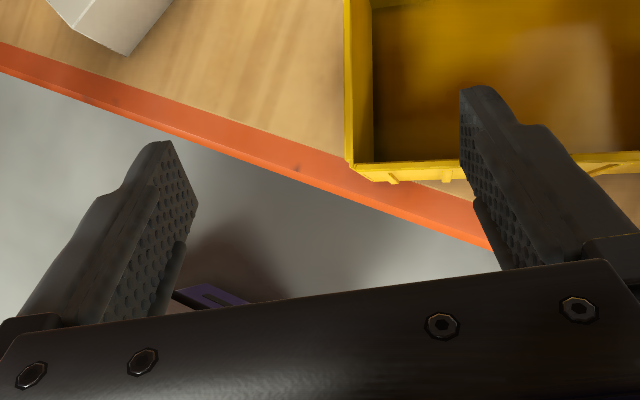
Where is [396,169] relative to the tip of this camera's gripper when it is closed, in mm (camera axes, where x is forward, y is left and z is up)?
(41, -34, -4)

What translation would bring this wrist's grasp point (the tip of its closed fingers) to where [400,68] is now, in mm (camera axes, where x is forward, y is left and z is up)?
(108, -48, 60)

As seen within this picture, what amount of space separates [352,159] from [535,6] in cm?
14.3

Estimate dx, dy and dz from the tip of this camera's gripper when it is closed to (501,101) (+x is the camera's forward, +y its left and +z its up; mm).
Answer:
(-25, -53, 11)

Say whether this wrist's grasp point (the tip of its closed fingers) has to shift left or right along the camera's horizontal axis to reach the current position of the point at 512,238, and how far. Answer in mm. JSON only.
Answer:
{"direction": "right", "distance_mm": 48}

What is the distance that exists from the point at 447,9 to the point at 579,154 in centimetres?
12.6

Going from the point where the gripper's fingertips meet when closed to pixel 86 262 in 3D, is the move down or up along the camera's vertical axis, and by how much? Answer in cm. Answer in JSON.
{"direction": "down", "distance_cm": 3.1}

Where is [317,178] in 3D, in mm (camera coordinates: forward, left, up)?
(276, 2, 13)

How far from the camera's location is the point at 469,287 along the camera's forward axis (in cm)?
6.5

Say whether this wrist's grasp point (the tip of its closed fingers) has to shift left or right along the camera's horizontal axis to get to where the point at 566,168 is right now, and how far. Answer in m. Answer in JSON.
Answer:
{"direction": "right", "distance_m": 0.055}

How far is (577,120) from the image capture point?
235mm

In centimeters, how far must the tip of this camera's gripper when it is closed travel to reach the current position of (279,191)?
71.9

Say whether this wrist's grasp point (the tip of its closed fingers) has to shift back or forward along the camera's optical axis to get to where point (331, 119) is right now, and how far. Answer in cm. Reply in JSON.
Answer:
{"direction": "forward", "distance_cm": 12.2}

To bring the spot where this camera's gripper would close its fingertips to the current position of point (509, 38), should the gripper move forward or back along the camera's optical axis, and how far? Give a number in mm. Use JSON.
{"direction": "forward", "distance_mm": 93}

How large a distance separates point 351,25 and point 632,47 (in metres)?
0.15

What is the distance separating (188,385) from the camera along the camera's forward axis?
2.37 inches

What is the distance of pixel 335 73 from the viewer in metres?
0.28

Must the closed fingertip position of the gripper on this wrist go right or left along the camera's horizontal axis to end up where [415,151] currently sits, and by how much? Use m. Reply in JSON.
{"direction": "right", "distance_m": 0.056}

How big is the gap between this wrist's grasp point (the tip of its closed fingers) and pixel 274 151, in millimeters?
136

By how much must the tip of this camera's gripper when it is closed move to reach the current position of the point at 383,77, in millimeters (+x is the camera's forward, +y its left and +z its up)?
(111, -38, 56)
